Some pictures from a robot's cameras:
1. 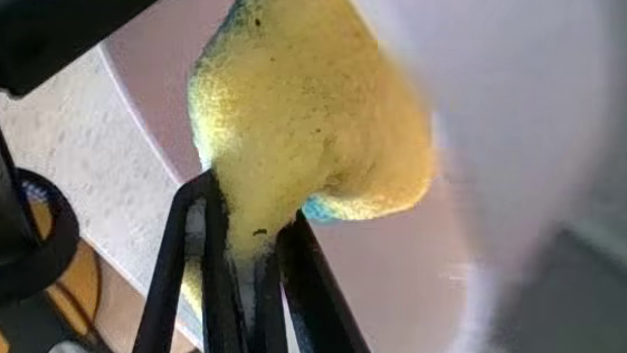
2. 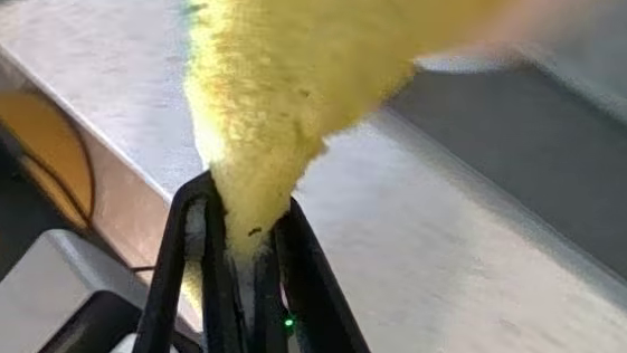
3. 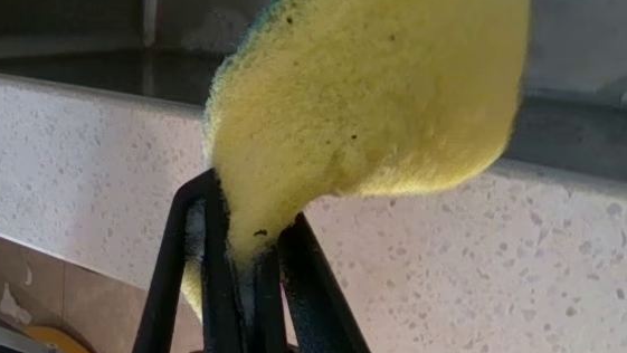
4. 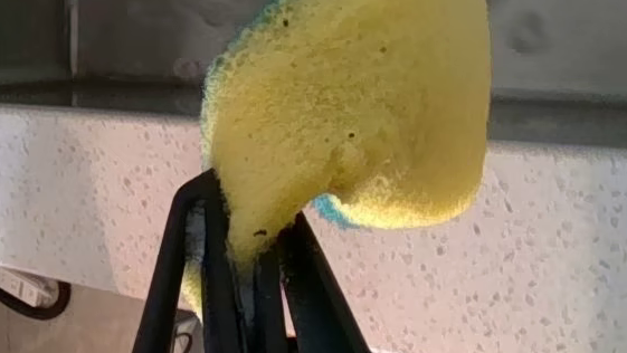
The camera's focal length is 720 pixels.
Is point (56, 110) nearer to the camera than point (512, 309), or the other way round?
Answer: point (512, 309)
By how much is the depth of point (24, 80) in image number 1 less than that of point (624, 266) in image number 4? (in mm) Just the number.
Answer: 143
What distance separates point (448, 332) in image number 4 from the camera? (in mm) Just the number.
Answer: 329
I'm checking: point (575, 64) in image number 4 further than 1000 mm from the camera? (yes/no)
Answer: No
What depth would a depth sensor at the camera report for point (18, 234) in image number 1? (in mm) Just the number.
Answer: 140
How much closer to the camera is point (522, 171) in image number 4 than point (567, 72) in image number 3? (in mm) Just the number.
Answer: 159
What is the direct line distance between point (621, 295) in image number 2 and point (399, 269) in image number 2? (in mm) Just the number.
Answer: 81
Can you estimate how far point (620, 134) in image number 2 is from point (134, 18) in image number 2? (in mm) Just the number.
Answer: 282
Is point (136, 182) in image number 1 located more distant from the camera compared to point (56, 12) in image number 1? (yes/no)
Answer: Yes
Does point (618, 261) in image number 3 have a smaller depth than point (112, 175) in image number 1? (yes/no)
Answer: Yes
